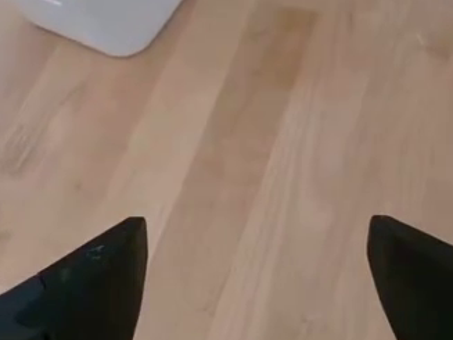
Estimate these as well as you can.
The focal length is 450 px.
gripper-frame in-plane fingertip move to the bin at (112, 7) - 0.080 m left; 0.052 m up.
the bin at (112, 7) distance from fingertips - 0.232 m.
